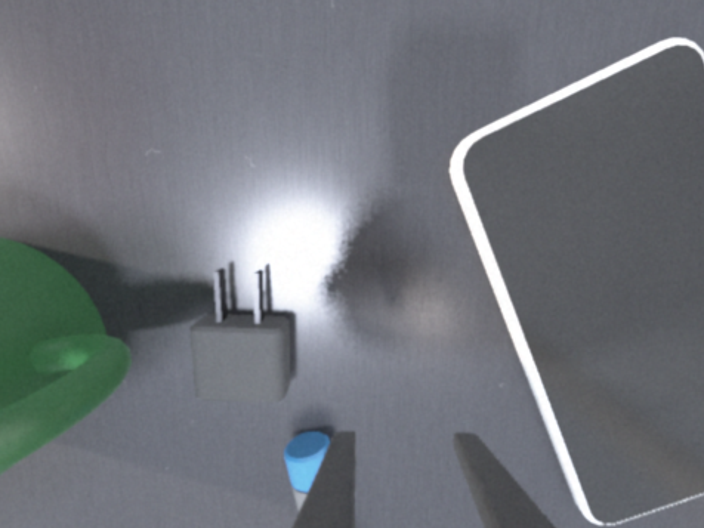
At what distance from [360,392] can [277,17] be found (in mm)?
127

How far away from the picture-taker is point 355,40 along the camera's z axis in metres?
0.117

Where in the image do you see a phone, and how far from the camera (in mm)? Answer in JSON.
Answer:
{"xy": [627, 283], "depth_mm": 118}

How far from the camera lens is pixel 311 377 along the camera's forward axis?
0.134m

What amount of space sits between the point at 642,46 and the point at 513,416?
128 mm

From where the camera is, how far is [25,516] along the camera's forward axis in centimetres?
14.7

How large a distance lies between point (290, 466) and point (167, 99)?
0.129 metres

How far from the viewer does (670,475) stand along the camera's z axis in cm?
12.9

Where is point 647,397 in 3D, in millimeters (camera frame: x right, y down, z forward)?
(105, 48, 124)

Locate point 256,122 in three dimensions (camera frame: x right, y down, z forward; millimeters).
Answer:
(-30, -44, 121)

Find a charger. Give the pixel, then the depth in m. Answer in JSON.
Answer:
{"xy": [240, 351], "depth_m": 0.116}

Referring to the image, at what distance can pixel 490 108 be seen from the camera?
119mm

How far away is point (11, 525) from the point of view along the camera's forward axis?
0.148 metres

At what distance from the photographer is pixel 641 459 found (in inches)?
5.04

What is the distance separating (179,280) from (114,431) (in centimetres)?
7.0

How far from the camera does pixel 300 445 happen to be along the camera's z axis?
0.424 ft
